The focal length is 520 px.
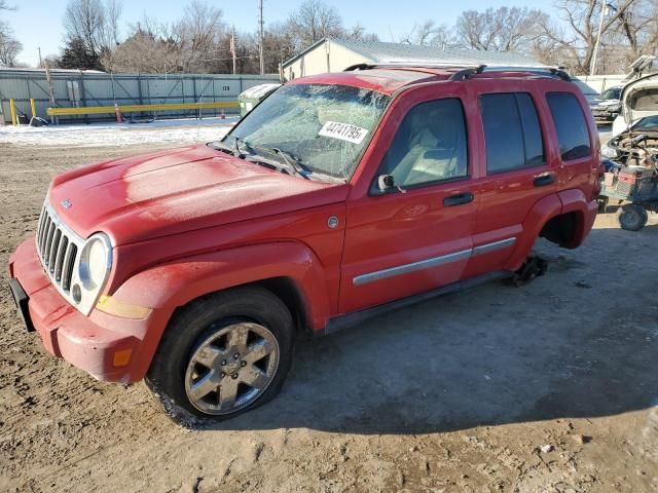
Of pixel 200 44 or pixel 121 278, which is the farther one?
pixel 200 44

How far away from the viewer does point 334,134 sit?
11.5 feet

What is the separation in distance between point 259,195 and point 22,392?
1960 mm

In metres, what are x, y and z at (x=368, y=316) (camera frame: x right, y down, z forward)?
(0.27, 0.49, 3.57)

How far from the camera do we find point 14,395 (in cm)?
321

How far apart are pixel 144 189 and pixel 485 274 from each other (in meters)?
2.77

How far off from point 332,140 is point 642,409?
2654 millimetres

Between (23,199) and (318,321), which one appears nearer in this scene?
(318,321)

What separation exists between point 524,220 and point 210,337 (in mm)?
2835

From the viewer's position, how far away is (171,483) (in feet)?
8.59

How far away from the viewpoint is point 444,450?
290cm

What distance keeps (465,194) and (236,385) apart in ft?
6.75

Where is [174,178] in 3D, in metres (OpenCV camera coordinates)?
(-1.01, -0.45, 3.38)

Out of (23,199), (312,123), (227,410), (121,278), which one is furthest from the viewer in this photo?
(23,199)

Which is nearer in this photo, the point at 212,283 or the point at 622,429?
the point at 212,283

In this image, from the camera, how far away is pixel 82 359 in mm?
2537

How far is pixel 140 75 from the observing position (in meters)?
28.0

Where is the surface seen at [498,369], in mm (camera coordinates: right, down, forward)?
(1206, 876, 3695)

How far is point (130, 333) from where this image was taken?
8.23ft

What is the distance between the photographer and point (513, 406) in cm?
329

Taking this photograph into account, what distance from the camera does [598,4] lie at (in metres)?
51.0

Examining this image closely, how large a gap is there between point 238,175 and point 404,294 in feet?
4.76

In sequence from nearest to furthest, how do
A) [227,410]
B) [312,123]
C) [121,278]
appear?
[121,278] → [227,410] → [312,123]
